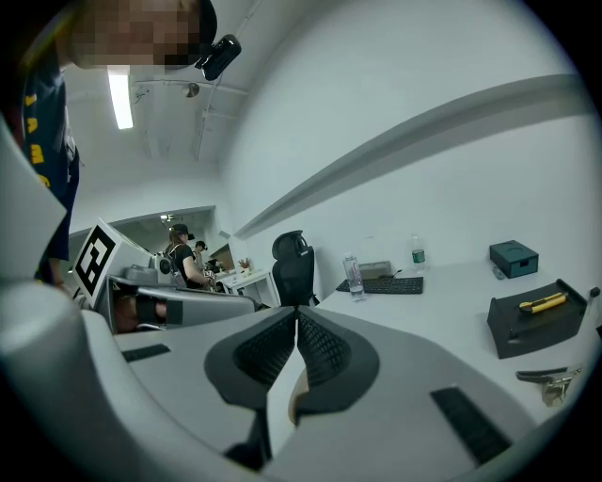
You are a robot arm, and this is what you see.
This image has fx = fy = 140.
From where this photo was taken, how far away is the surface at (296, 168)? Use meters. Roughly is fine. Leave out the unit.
0.99
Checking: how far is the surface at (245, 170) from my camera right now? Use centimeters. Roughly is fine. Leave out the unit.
163
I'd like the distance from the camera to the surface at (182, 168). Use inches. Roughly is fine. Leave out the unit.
79
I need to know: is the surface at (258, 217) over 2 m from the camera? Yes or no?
No
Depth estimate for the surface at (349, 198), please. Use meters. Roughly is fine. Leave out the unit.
0.90
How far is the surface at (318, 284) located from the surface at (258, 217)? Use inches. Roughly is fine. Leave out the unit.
42
